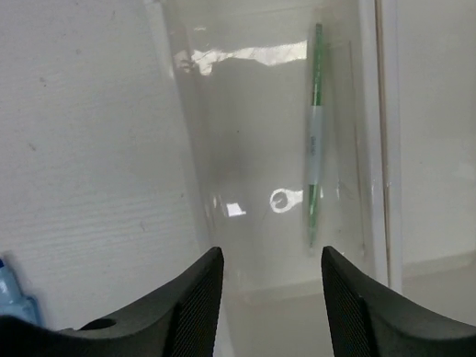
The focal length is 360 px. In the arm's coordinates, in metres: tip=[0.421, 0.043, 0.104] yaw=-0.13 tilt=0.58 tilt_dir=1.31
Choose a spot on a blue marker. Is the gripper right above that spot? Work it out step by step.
Blue marker: pixel (14, 303)
Where the gripper would land: (261, 190)
Error right in the picture: about -0.165 m
Error up in the picture: about -0.072 m
Picture right, in the arm's axes = (cos(yaw), sin(yaw)) = (cos(-0.13), sin(-0.13)) = (0.992, -0.130)
Picture up, in the arm's axes = (-sin(yaw), cos(yaw)) = (0.130, 0.992)
Move = error right * picture right + error up * picture up = -0.165 * (0.992, -0.130) + (-0.072) * (0.130, 0.992) = (-0.173, -0.050) m
New position = tip + move = (0.421, 0.043) + (-0.173, -0.050) = (0.248, -0.007) m
Length of the move = sqrt((-0.173)^2 + (-0.050)^2) = 0.180 m
Lined up (within 0.02 m)? 0.180 >= 0.02, so no
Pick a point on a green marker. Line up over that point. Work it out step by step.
Green marker: pixel (316, 123)
Where the gripper would land: (261, 190)
Error right in the picture: about 0.032 m
Error up in the picture: about 0.042 m
Picture right, in the arm's axes = (cos(yaw), sin(yaw)) = (cos(-0.13), sin(-0.13)) = (0.992, -0.130)
Picture up, in the arm's axes = (-sin(yaw), cos(yaw)) = (0.130, 0.992)
Move = error right * picture right + error up * picture up = 0.032 * (0.992, -0.130) + 0.042 * (0.130, 0.992) = (0.037, 0.038) m
New position = tip + move = (0.421, 0.043) + (0.037, 0.038) = (0.458, 0.081) m
Length of the move = sqrt(0.037^2 + 0.038^2) = 0.053 m
Lined up to begin with (within 0.02 m)? 0.053 >= 0.02, so no
